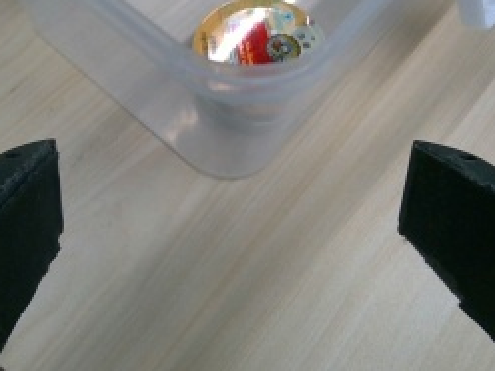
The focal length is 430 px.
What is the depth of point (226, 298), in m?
0.196
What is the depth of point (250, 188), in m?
0.217
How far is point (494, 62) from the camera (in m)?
0.246
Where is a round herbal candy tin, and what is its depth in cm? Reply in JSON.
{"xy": [256, 30], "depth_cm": 22.3}
